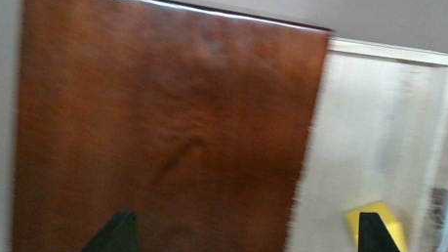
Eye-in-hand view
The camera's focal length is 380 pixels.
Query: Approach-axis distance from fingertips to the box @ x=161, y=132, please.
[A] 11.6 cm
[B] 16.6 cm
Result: B
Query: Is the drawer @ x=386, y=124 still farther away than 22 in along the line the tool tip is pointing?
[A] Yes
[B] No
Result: B
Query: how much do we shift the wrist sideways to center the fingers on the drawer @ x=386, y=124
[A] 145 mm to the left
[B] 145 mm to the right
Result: B
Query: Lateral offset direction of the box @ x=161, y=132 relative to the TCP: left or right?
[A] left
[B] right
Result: A
